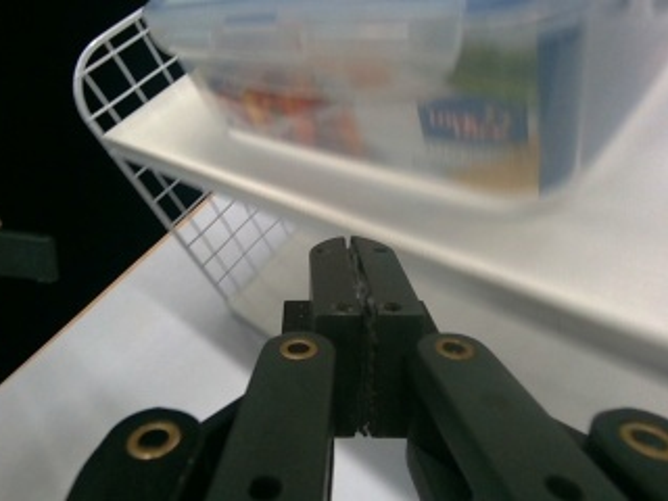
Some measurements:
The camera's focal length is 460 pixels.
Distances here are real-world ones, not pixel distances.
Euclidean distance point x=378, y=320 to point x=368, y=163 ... 4.4 in
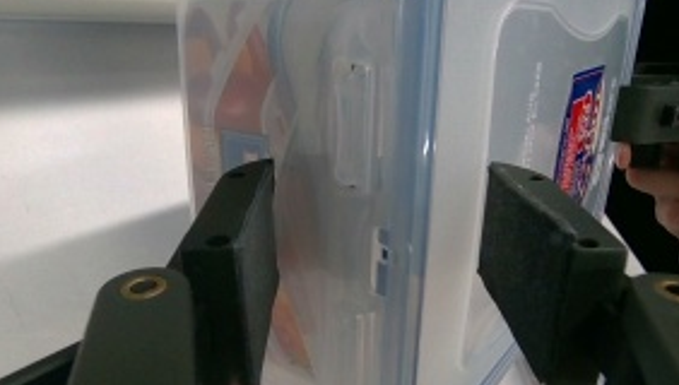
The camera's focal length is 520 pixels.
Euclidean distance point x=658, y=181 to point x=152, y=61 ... 10.1 in
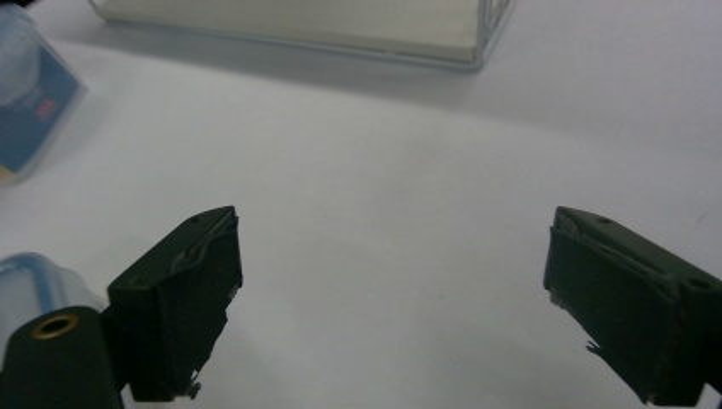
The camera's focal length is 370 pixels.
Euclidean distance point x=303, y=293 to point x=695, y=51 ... 9.7 in
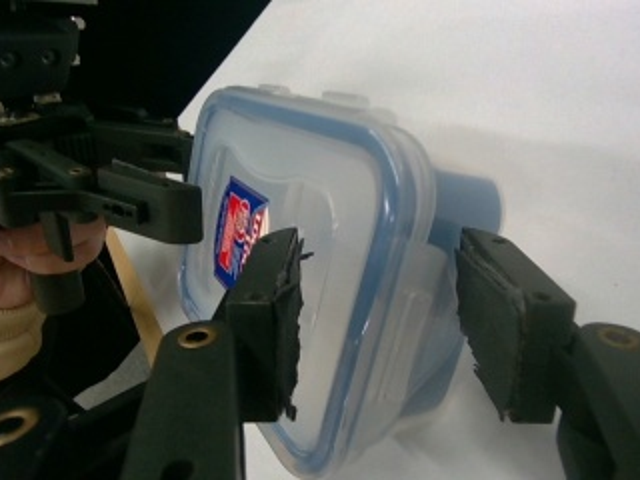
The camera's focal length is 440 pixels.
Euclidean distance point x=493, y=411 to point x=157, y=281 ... 9.9 in
